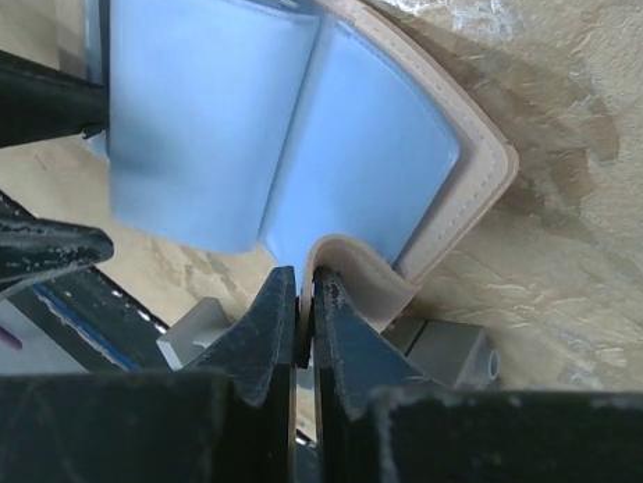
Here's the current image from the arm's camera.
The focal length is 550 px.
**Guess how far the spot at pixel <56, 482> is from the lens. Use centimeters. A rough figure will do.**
roughly 3 cm

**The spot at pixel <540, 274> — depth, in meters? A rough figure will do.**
roughly 0.15 m

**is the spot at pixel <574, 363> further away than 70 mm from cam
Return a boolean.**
true

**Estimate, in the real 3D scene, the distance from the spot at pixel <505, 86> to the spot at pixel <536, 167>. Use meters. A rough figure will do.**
roughly 0.02 m

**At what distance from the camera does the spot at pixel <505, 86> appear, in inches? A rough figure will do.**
roughly 5 in

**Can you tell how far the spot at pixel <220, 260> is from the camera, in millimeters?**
roughly 234 mm

